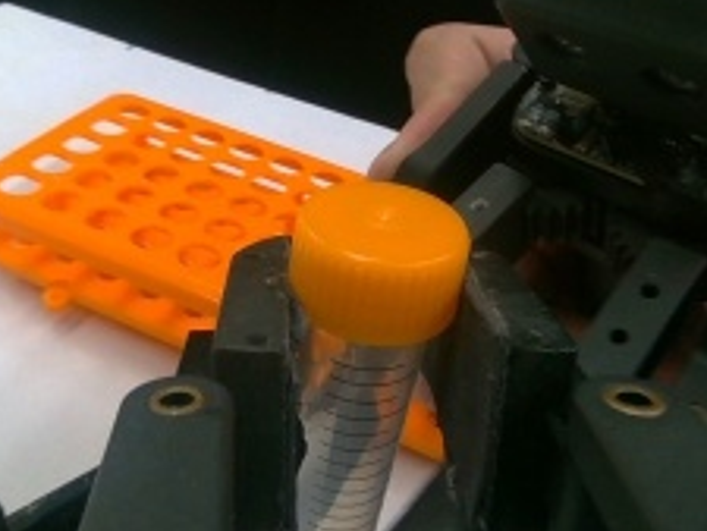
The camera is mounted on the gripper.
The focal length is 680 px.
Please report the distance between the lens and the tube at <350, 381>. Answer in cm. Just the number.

9.3

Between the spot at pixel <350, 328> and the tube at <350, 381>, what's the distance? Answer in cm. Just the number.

0.8

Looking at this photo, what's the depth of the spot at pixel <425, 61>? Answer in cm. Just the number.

17.4

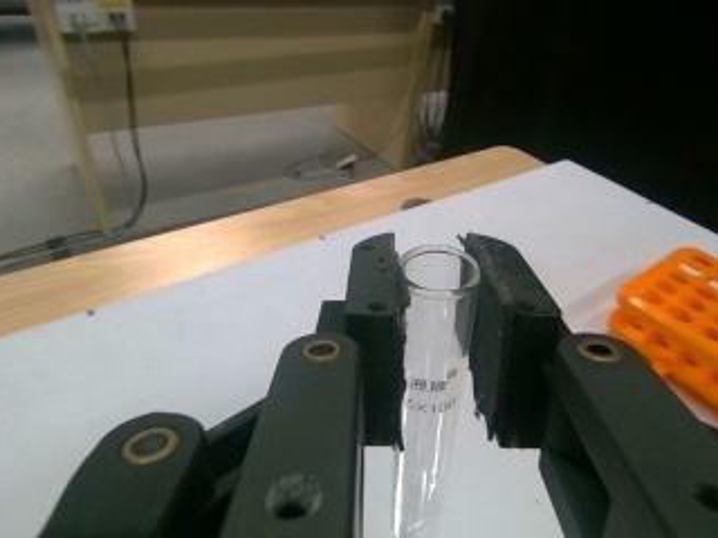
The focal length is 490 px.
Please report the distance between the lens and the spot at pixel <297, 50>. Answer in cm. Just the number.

156.5

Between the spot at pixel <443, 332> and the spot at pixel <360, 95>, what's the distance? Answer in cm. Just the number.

182.2

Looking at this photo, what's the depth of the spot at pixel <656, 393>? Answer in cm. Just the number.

6.2

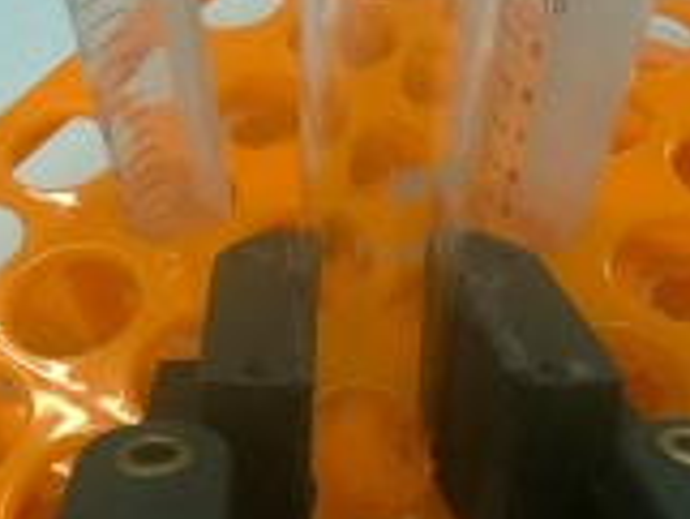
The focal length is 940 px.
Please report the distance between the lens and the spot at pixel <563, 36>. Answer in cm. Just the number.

10.1

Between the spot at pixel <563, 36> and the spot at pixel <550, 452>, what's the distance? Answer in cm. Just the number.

4.7

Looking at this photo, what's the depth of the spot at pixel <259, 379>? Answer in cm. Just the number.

7.7

